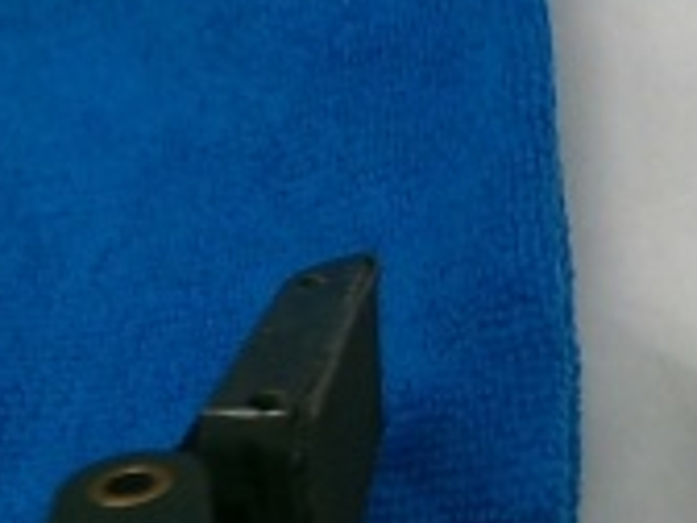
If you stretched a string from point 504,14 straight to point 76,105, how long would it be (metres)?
around 0.084 m

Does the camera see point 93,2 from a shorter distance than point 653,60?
no

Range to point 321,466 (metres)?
around 0.074 m

